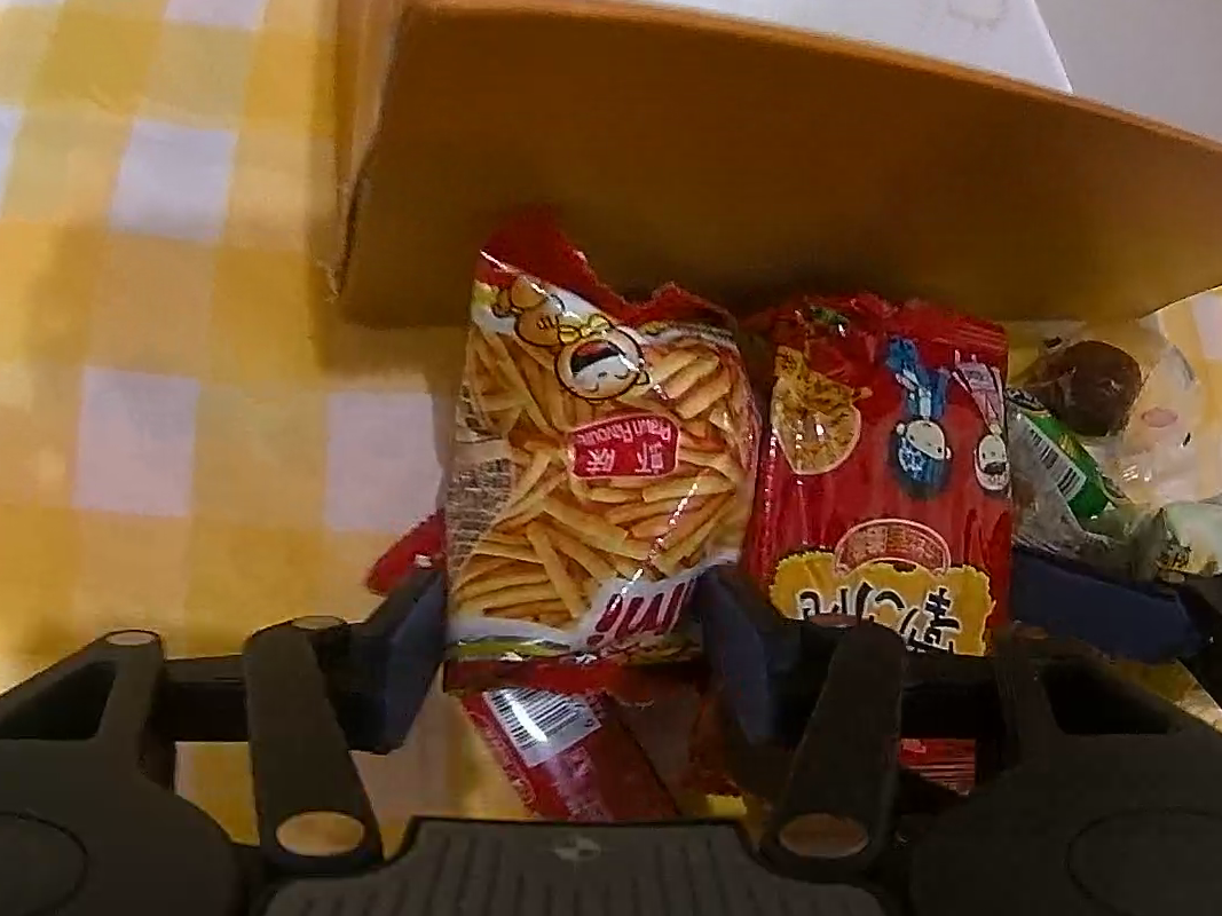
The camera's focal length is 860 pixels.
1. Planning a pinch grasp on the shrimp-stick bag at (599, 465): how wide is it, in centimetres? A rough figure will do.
Roughly 5 centimetres.
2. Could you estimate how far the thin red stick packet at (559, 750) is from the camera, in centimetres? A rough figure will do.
Roughly 17 centimetres.
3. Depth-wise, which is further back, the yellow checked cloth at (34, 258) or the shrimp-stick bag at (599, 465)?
The yellow checked cloth.
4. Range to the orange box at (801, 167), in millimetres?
Roughly 136 millimetres.
